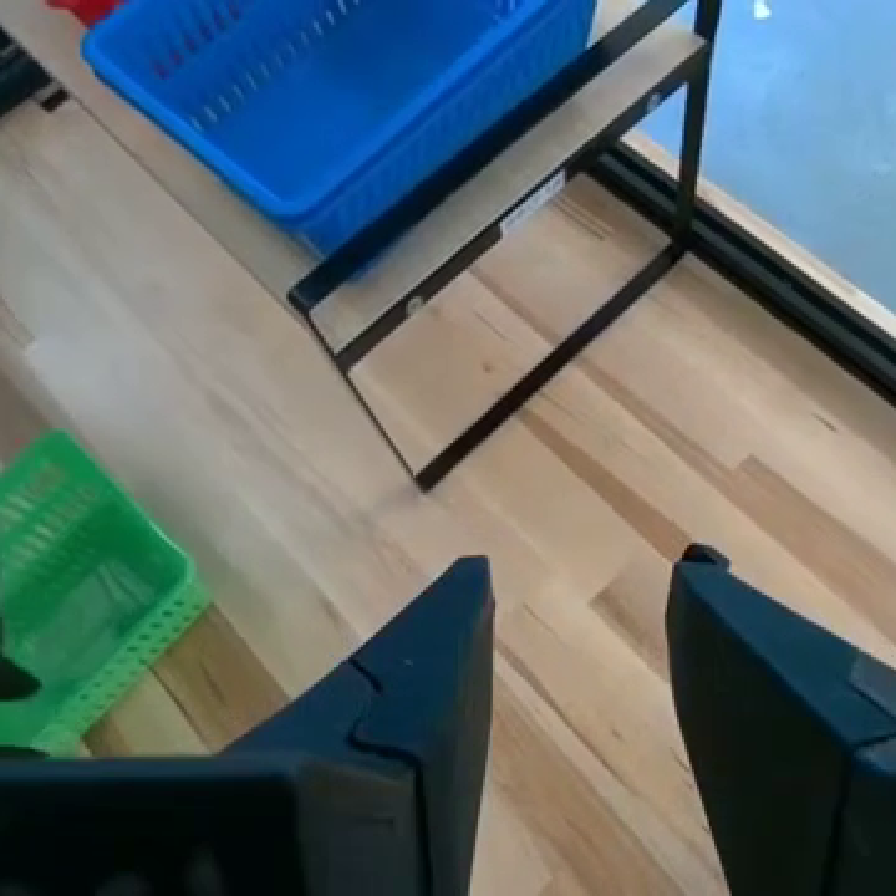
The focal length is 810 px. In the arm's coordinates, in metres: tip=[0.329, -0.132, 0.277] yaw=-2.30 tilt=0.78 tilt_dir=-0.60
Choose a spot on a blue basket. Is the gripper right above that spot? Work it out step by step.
Blue basket: at (324, 98)
Going straight down, the gripper lands at: (612, 741)
Offset right in the picture ≈ -0.105 m
Offset up in the picture ≈ 0.233 m
Picture right, in the arm's axes = (cos(yaw), sin(yaw)) = (cos(-2.30), sin(-2.30)) = (-0.666, -0.746)
Picture up, in the arm's axes = (-sin(yaw), cos(yaw)) = (0.746, -0.666)
Move = offset right × picture right + offset up × picture up = -0.105 × (-0.666, -0.746) + 0.233 × (0.746, -0.666) = (0.244, -0.077) m
New position = tip + move = (0.329, -0.132) + (0.244, -0.077) = (0.573, -0.209) m
Length of the move = √(0.244² + (-0.077)²) = 0.256 m
Lined up (within 0.02 m)? 0.256 ≥ 0.02, so no
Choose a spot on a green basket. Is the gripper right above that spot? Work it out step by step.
Green basket: at (103, 596)
Going straight down, the gripper lands at: (612, 741)
Offset right in the picture ≈ -0.261 m
Offset up in the picture ≈ 0.070 m
Picture right, in the arm's axes = (cos(yaw), sin(yaw)) = (cos(-2.30), sin(-2.30)) = (-0.666, -0.746)
Picture up, in the arm's axes = (-sin(yaw), cos(yaw)) = (0.746, -0.666)
Move = offset right × picture right + offset up × picture up = -0.261 × (-0.666, -0.746) + 0.070 × (0.746, -0.666) = (0.226, 0.148) m
New position = tip + move = (0.329, -0.132) + (0.226, 0.148) = (0.555, 0.016) m
Length of the move = √(0.226² + 0.148²) = 0.270 m
Lined up (within 0.02 m)? 0.270 ≥ 0.02, so no
